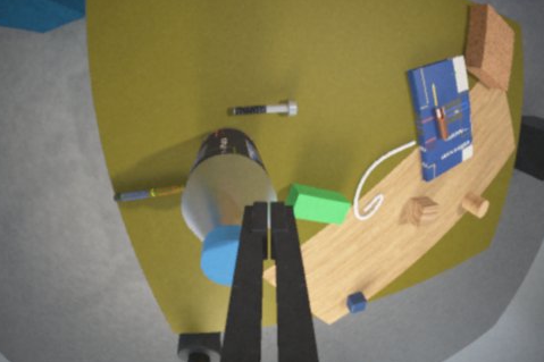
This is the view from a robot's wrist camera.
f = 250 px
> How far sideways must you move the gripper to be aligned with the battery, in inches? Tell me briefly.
Roughly 9.6 inches to the right for the battery.
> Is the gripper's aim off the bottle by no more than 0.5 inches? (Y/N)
N
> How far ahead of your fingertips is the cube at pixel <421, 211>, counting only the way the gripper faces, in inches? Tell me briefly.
Close to 7.6 inches.
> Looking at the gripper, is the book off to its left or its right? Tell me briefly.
Going by the photo, right.
